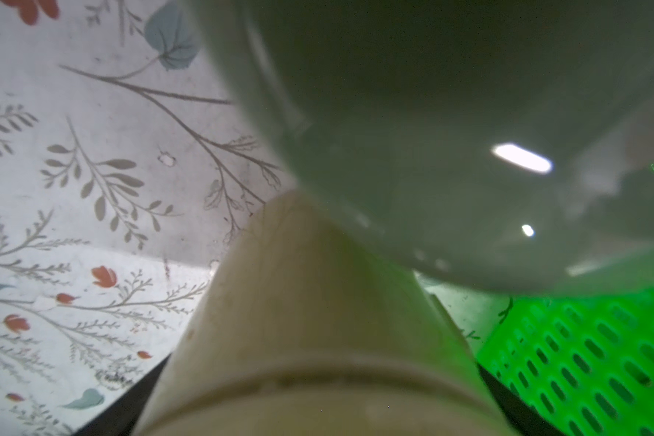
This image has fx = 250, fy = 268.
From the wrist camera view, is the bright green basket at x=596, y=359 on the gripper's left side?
no

